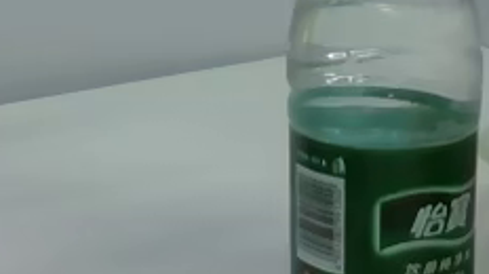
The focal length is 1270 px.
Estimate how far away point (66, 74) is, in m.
0.89
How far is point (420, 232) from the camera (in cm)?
40.2
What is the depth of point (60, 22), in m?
0.88
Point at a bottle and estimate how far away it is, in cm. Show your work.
Location: (386, 60)
Edge pixels: (289, 115), (479, 115)
Size in the image = 479 − 289 = 190 px
Real size ≈ 6.0 cm
Depth = focal length × real size / size in the image = 1270 × 6.0 / 190 = 40.1 cm
